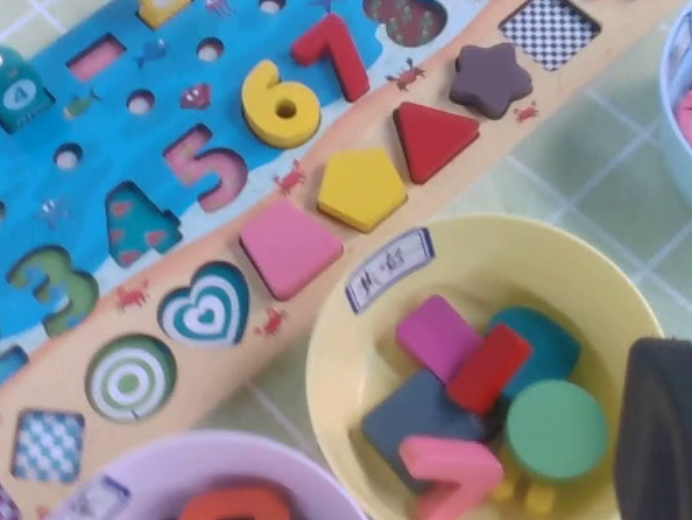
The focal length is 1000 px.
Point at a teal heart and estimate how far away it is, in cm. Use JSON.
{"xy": [207, 311], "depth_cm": 39.6}
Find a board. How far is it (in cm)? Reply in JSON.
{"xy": [36, 295], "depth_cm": 40.2}
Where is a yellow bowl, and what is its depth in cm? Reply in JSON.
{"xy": [489, 262], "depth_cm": 37.4}
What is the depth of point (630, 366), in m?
0.115
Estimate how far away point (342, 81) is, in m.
0.439
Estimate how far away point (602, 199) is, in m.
0.407
